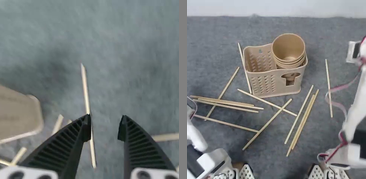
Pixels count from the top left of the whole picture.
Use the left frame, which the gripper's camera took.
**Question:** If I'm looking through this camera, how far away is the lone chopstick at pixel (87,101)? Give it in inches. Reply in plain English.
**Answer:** The range from the camera to the lone chopstick at pixel (87,101) is 12.5 inches.

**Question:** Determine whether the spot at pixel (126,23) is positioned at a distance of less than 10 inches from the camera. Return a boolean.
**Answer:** false

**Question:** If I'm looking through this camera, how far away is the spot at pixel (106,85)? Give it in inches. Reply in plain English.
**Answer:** The spot at pixel (106,85) has a depth from the camera of 12.6 inches.

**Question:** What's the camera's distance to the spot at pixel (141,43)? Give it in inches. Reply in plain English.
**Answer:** From the viewpoint of this photo, the spot at pixel (141,43) is 13.0 inches away.

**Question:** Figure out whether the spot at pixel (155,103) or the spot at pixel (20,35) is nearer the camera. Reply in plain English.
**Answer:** Between the spot at pixel (20,35) and the spot at pixel (155,103), the lens is nearest to the spot at pixel (155,103).

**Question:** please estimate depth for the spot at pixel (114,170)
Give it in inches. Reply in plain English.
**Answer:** In camera coordinates, the spot at pixel (114,170) has a depth of 11.7 inches.

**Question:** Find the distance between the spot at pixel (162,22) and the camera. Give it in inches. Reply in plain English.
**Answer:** The spot at pixel (162,22) appears at a camera distance of 13.2 inches.

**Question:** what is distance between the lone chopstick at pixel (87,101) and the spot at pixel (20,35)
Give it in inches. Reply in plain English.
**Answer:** The distance of the lone chopstick at pixel (87,101) from the spot at pixel (20,35) is about 7.5 inches.

